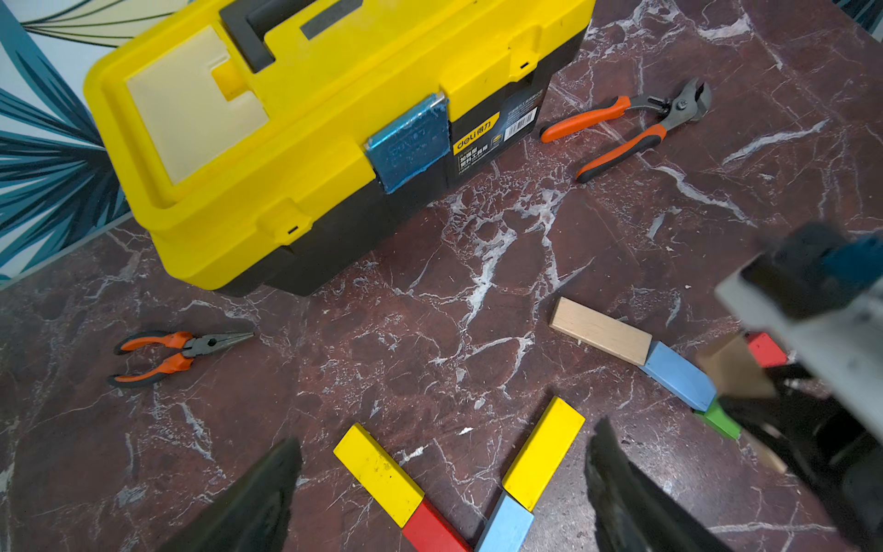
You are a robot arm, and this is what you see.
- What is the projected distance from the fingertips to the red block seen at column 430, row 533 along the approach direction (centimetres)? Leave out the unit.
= 8.4
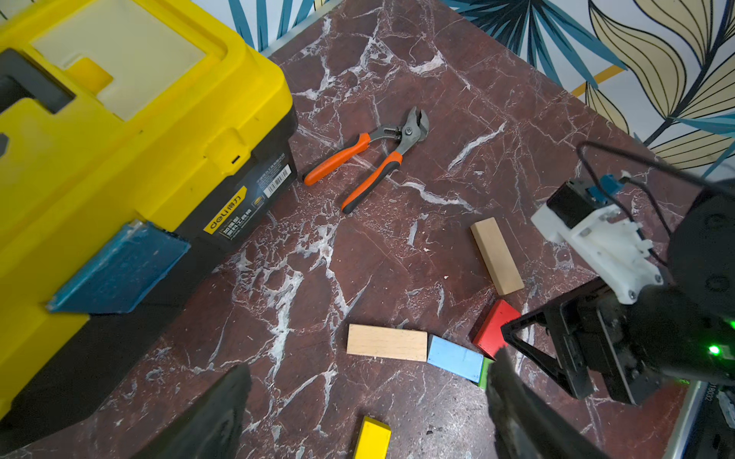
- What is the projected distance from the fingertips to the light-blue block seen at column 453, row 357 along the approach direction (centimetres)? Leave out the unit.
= 13.4
